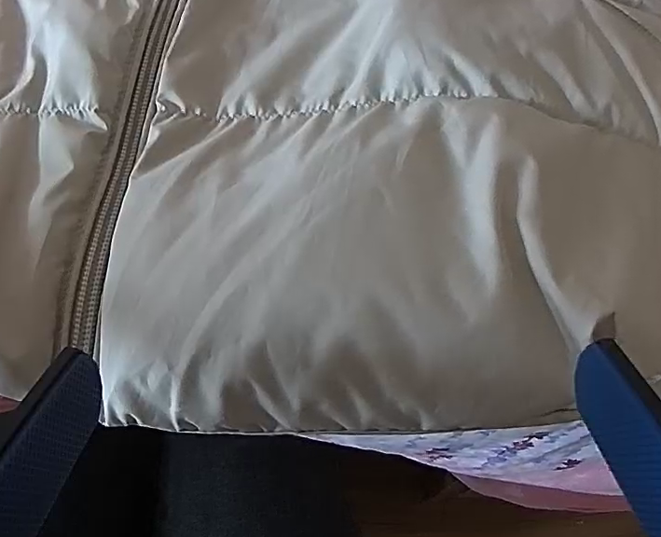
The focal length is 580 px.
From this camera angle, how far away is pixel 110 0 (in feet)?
0.614

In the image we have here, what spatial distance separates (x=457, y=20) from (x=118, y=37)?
115 mm

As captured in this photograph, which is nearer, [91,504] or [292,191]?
[292,191]

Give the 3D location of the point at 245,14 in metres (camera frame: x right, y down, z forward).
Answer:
(-0.030, -0.089, 0.189)

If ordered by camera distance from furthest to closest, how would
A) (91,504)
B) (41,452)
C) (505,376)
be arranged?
(91,504), (505,376), (41,452)

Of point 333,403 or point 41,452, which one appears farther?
point 333,403

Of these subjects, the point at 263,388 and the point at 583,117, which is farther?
the point at 583,117

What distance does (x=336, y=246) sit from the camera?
0.131 m

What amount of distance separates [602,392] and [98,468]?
0.359m

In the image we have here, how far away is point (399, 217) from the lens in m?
0.133

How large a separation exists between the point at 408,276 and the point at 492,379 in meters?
0.029

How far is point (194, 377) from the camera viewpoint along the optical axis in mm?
127

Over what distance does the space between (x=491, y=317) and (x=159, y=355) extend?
75mm

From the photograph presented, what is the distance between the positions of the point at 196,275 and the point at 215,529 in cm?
25.6

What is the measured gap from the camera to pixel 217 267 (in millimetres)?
134

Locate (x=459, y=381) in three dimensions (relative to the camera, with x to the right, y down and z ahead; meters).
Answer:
(0.027, 0.025, 0.120)

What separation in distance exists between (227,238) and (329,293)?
3.0 centimetres

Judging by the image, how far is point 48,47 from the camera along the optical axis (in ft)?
0.596

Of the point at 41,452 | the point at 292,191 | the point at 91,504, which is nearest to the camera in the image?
the point at 41,452

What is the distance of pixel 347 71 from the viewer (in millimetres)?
170

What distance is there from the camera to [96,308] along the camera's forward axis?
145mm

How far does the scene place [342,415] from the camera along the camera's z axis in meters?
0.125

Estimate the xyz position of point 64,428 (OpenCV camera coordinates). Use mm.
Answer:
(-48, 30, 94)
